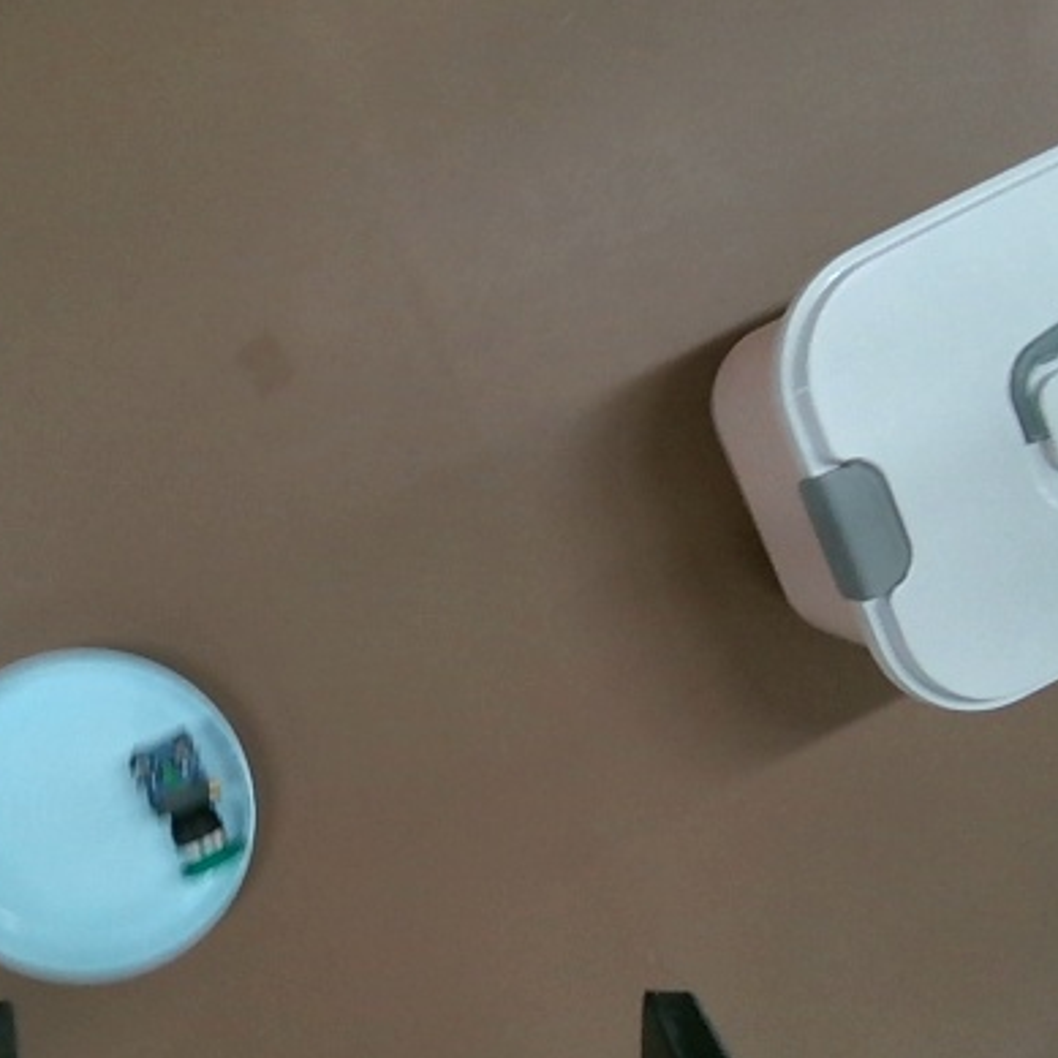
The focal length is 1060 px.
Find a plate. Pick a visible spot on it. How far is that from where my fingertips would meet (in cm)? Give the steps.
Where the fingertips would meet: pixel (337, 1013), depth ≈ 16.4 cm
Plate: pixel (53, 868), depth ≈ 59.9 cm
Ahead = object depth - fingertip depth = 59.9 - 16.4 = 43.5 cm
Right of the fingertips ≈ -18.9 cm
Down from the fingertips ≈ 8.2 cm
Straight-line distance = sqrt(ahead^2 + right^2 + down^2) = sqrt(43.5^2 + (-18.9)^2 + 8.2^2) = 48.1 cm
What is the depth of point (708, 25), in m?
0.608
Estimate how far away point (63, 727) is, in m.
0.591
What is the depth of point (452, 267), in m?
0.600
